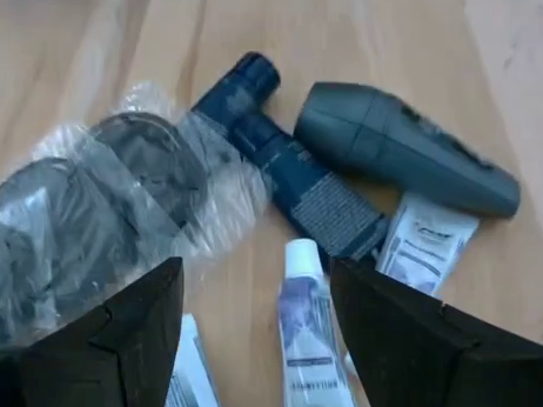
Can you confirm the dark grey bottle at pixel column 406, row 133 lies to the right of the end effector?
Yes.
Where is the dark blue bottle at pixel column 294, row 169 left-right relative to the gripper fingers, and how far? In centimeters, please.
2.6 right
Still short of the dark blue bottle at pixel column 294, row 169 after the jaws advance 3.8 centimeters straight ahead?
Yes.
